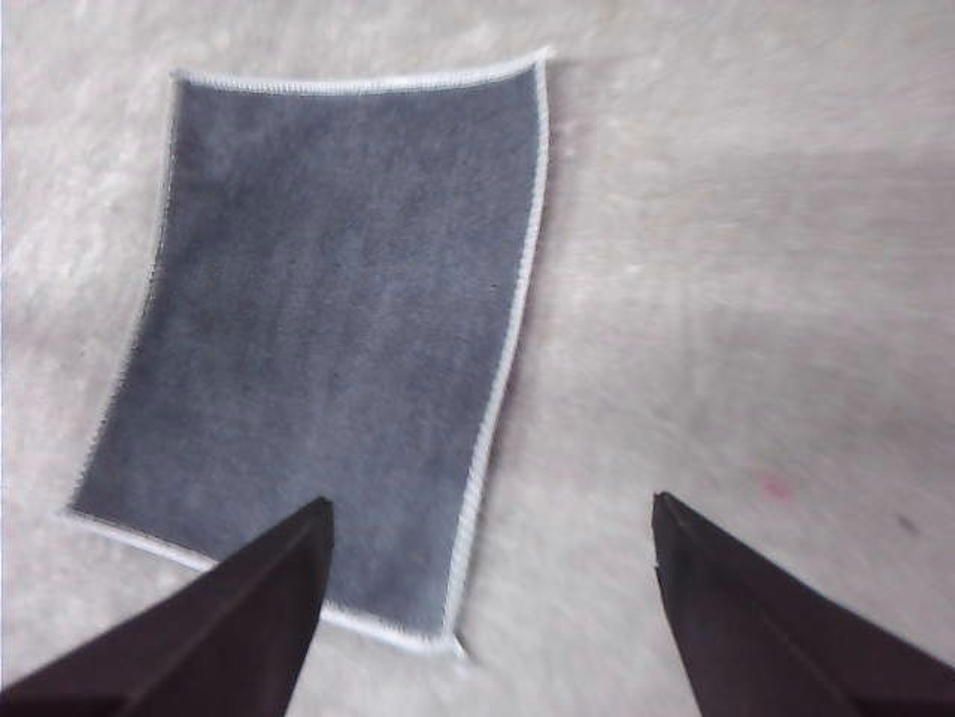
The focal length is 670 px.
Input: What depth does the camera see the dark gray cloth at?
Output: around 327 millimeters
